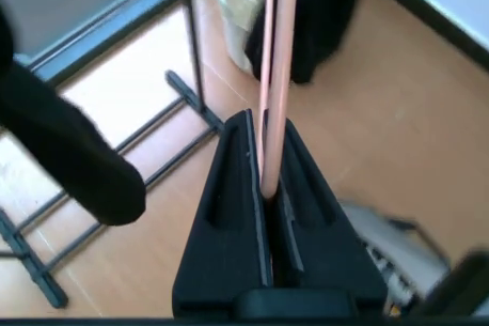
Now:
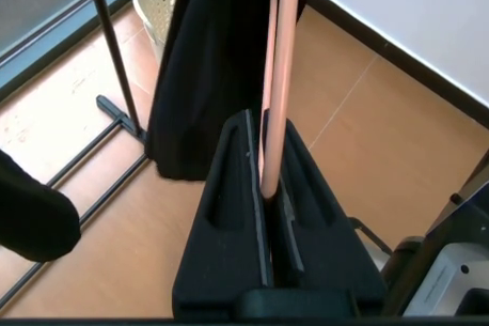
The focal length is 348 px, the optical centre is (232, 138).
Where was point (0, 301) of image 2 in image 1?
[69, 246]
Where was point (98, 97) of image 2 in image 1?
[168, 72]
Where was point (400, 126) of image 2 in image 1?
[475, 130]
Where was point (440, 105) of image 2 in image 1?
out of view
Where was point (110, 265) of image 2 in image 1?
[165, 230]
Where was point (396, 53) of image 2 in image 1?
[481, 51]
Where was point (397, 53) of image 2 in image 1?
[482, 51]
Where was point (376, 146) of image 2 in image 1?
[444, 149]
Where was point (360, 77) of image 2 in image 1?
[436, 73]
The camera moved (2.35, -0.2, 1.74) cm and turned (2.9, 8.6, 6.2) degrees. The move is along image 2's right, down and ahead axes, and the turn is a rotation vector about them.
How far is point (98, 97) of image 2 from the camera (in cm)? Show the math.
Match in image 1: (168, 72)
Lens distortion: small
Without the rotation = (168, 72) rotated by (-2.9, -8.6, -6.2) degrees = (107, 98)
Parallax in x = 107 - 98 = 9 px, too small to triangulate
Depth by eye ≈ 112.4 cm
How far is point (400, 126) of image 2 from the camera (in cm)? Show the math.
Match in image 1: (475, 130)
Lens distortion: small
Without the rotation = (475, 130) rotated by (-2.9, -8.6, -6.2) degrees = (403, 126)
Parallax in x = 403 - 400 = 3 px, too small to triangulate
Depth by eye ≈ 134.3 cm
